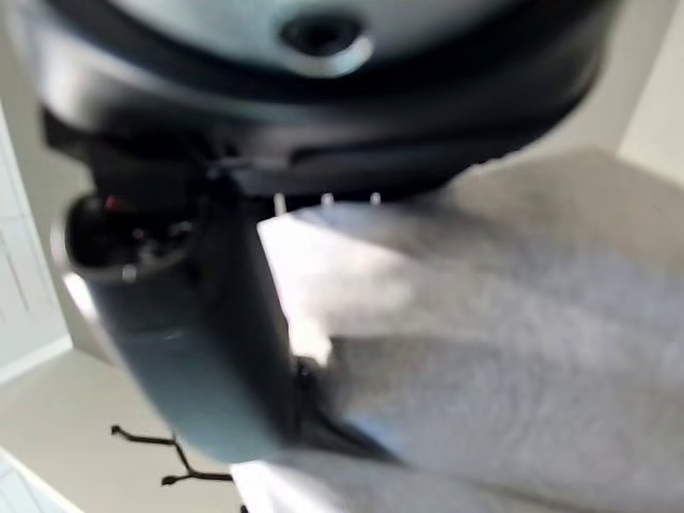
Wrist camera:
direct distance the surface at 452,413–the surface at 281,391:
48 millimetres
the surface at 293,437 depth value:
92 millimetres
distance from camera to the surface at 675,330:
75 millimetres
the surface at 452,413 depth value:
91 millimetres
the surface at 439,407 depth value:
91 millimetres
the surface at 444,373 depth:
90 millimetres
